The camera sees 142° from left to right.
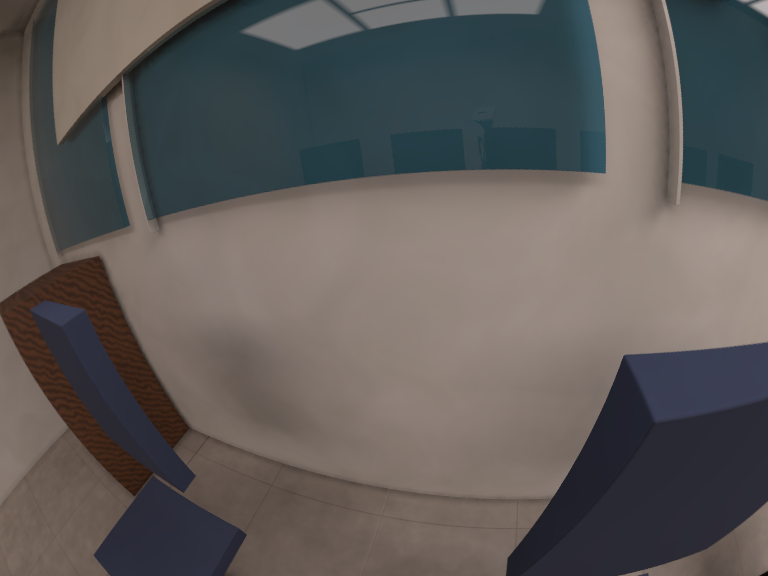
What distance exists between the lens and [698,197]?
43.4cm

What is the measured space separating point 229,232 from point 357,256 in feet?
1.324

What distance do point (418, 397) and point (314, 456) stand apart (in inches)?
28.66

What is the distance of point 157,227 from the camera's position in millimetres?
882

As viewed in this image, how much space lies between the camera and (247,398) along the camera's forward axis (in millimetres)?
1204

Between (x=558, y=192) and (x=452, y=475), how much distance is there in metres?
1.105

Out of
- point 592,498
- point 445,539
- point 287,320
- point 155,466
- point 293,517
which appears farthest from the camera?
point 293,517

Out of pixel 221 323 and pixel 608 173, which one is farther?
pixel 221 323

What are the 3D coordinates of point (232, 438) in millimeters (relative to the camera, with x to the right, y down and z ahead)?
(-868, 862, 1488)

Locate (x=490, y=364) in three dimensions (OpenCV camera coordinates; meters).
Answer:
(0.289, 0.207, 0.791)

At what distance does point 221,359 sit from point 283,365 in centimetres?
33.3

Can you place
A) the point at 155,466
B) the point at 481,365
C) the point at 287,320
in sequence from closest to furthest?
1. the point at 155,466
2. the point at 481,365
3. the point at 287,320

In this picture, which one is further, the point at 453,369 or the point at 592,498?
the point at 453,369

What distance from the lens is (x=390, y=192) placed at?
655 mm

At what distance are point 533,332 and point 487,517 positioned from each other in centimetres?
95.6

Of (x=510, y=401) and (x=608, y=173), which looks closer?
(x=608, y=173)

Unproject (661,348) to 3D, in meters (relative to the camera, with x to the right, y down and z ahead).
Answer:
(0.788, 0.172, 0.620)

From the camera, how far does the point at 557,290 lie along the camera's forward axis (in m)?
0.649

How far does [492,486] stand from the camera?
107.2 centimetres

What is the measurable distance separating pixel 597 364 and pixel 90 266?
2128 mm

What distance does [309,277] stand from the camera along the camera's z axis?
81.5 cm

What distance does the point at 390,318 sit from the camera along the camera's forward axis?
806 millimetres

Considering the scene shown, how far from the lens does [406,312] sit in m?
0.785
